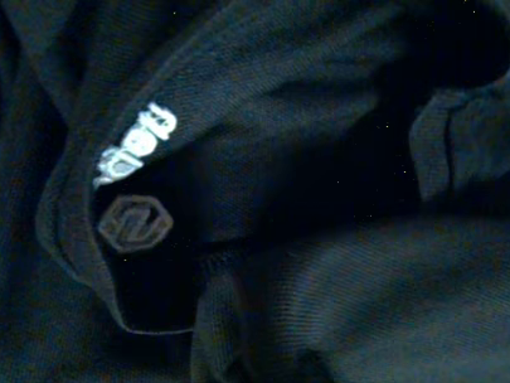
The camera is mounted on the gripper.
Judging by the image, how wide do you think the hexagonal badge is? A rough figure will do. It's about 17 mm across.
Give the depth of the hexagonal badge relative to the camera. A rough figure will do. The depth is 110 mm.
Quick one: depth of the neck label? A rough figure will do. Its depth is about 92 mm.
